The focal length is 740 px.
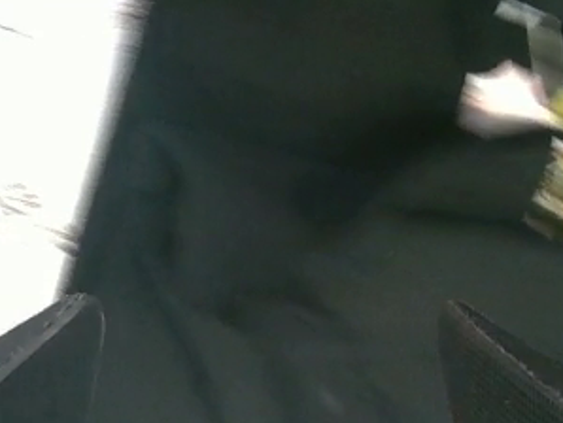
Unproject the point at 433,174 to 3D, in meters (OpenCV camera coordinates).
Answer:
(0.047, -0.011, 0.229)

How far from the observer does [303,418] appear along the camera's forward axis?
0.252m

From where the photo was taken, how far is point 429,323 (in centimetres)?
24.3

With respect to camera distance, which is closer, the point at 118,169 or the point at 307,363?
the point at 118,169

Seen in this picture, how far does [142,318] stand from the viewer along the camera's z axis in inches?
9.41

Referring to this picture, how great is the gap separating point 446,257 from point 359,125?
5.2 centimetres

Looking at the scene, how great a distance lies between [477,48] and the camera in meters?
0.223

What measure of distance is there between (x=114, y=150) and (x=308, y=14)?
0.225ft

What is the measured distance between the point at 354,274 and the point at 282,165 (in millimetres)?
42

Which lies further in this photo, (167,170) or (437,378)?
(437,378)

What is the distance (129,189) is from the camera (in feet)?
0.734

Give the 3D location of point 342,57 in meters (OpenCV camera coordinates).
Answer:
(0.018, -0.045, 0.217)

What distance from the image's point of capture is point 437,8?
21.4cm

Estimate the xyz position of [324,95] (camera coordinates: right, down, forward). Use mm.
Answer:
(13, -34, 221)

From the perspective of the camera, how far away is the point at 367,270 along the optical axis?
237 mm

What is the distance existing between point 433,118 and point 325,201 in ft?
0.138

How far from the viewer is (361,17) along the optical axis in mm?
212

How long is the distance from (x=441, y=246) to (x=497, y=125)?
42mm

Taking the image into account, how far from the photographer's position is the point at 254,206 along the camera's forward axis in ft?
0.766

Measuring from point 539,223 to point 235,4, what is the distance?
0.401 feet

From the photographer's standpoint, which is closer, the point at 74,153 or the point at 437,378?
the point at 74,153
